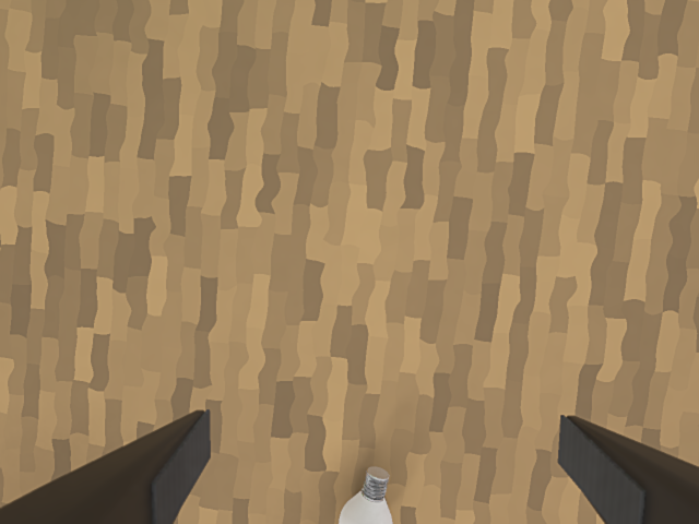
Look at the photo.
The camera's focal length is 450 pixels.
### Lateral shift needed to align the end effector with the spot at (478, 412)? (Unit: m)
0.06 right

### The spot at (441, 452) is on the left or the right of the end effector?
right

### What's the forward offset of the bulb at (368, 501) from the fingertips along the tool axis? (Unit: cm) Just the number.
9

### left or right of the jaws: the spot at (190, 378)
left

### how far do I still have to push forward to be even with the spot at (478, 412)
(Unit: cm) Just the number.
11

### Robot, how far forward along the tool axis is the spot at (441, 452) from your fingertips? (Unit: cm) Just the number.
11

